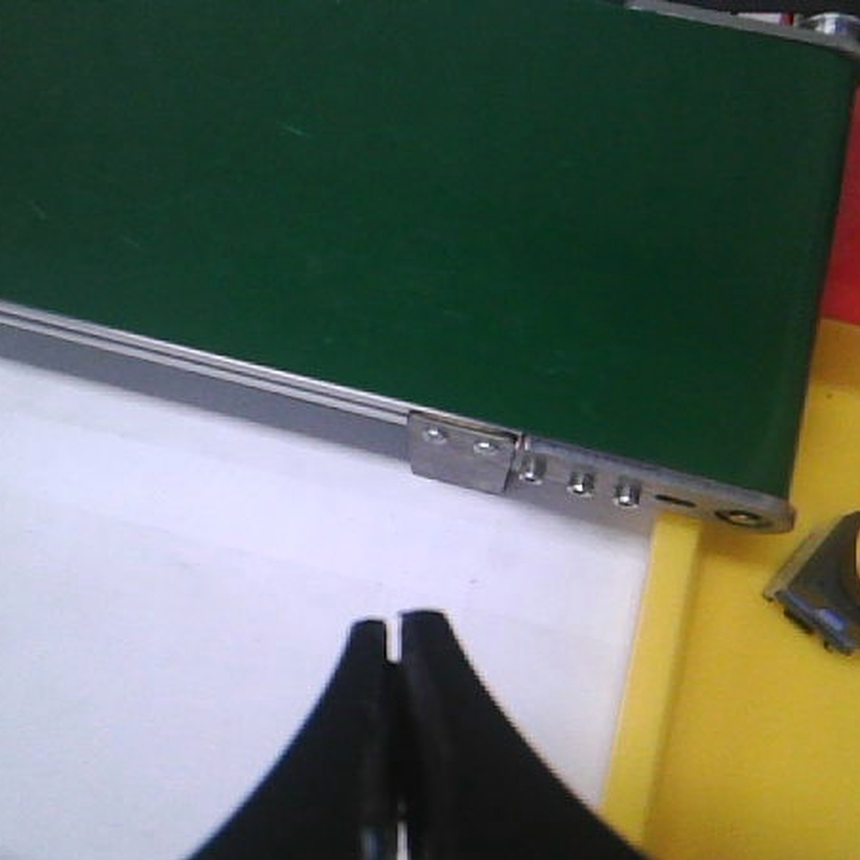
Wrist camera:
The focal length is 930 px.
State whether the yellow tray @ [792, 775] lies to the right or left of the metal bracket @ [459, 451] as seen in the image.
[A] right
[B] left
A
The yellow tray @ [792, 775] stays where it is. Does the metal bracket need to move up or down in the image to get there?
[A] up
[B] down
B
